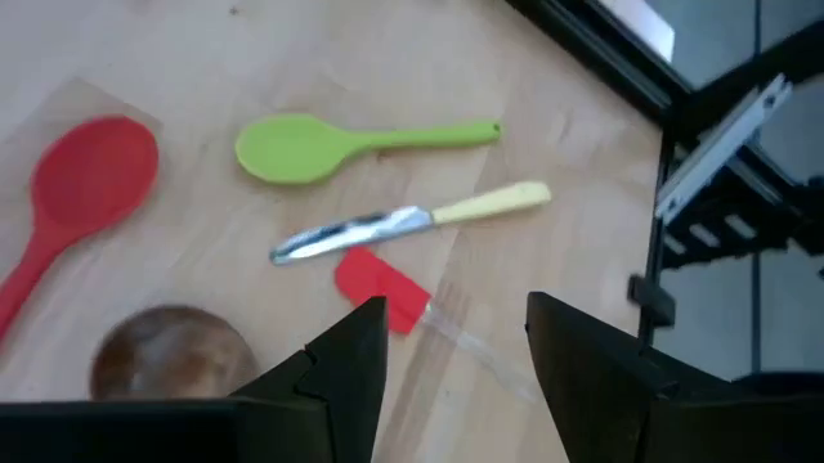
> Which way would a fan aimed from the green spoon near (348, 142) at the red spoon near (71, 193) push the air, right or left as seen by the camera?
left
> In a mirrored copy of the camera image, which side of the cream-handled knife near (411, 221) would the red spoon near (71, 193) appear on: right or left?
right
> Turn this photo upside down. Is the gripper then to the left or right of the green spoon near (348, 142)?
left
